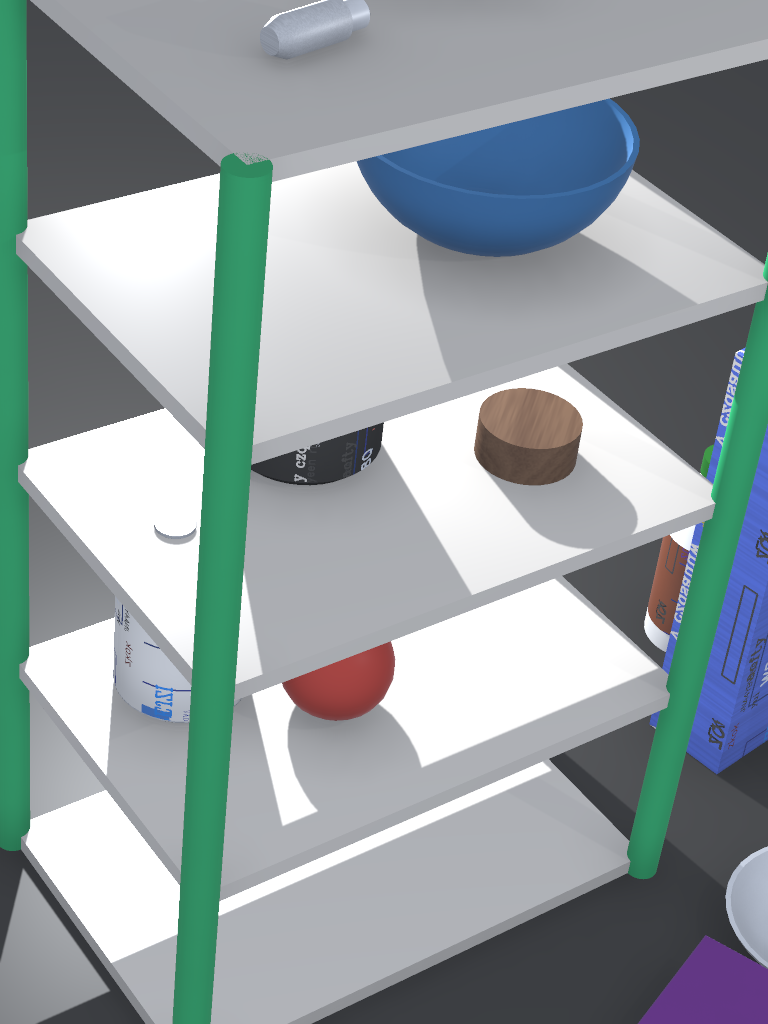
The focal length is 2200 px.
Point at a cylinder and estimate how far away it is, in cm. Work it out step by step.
Position in the image: (528, 436)
Edges: (477, 427), (578, 446)
Span in pixels = √((578 - 477)² + (446 - 427)²) = 103 px
True span ≈ 5.4 cm
Depth = focal length × true span / span in pixels = 2200 × 5.4 / 103 = 115.3 cm
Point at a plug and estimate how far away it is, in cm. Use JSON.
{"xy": [313, 27], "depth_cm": 89.6}
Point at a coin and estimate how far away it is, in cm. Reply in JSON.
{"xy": [175, 524], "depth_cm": 108.6}
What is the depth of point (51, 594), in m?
1.47
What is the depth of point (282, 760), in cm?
115.8
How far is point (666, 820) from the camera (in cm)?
128.8
